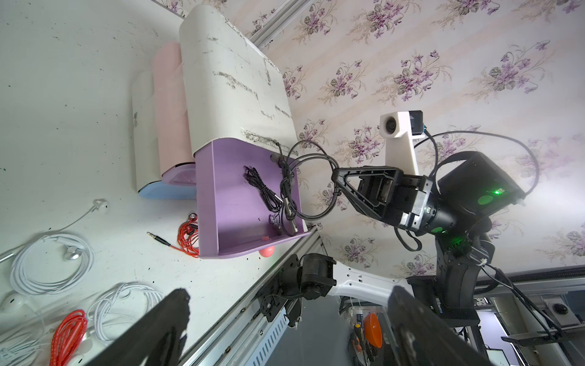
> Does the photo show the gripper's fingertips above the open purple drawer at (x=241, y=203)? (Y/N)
N.
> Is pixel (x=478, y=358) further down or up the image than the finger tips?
Down.
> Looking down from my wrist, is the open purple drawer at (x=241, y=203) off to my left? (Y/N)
Y.
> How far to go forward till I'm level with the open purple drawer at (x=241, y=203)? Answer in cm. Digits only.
21.0
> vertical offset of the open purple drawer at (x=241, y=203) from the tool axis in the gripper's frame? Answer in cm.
8.8 down
